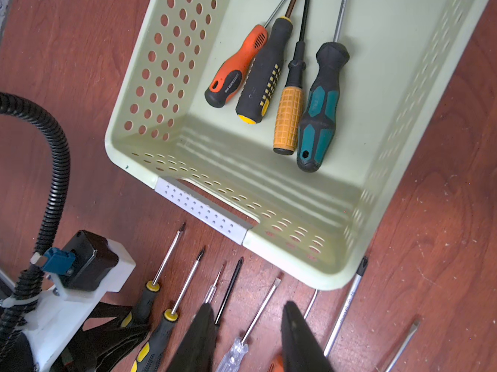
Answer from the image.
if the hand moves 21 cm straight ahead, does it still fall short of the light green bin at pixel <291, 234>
no
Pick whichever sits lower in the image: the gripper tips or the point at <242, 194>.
the gripper tips
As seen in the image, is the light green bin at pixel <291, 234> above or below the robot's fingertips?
above
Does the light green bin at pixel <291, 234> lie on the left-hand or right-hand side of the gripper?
right
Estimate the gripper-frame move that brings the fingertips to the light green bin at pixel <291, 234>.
right by 2.7 cm, down by 3.0 cm, forward by 8.5 cm
